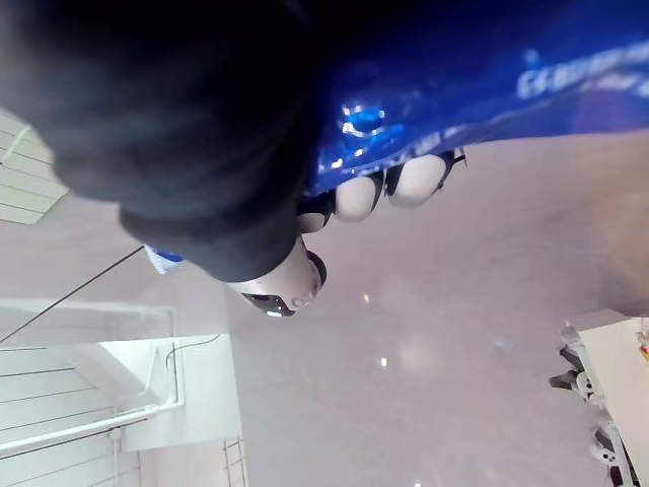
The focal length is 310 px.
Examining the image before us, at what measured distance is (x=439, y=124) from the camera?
0.241ft

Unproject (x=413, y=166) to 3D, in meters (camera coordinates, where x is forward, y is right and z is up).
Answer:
(0.096, 0.030, 0.027)

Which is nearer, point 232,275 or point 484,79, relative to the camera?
point 484,79

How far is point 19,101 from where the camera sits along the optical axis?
0.047m

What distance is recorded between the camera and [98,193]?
6.3 cm

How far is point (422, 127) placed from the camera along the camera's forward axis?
75mm

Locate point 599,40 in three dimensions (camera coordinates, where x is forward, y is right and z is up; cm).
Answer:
(5.4, 5.2, 3.9)

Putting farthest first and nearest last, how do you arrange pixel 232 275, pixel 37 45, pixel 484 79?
1. pixel 232 275
2. pixel 484 79
3. pixel 37 45

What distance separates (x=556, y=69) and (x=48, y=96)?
0.089 m

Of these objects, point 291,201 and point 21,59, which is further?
point 291,201

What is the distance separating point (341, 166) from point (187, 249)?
0.046m

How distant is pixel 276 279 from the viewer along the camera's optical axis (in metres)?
0.097

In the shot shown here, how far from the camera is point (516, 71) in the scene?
62 mm

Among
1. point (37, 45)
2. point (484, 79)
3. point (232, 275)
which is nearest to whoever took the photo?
point (37, 45)

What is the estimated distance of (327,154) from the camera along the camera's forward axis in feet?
0.270

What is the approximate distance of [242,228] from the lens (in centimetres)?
7.3

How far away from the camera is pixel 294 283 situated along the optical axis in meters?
0.105

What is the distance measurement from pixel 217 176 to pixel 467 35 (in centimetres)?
5.6

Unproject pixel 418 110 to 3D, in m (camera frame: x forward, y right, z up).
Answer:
(0.073, 0.024, 0.034)

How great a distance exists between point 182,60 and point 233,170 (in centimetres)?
2.0

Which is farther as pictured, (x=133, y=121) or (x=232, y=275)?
(x=232, y=275)

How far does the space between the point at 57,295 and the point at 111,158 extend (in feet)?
2.308

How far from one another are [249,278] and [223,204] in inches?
1.27
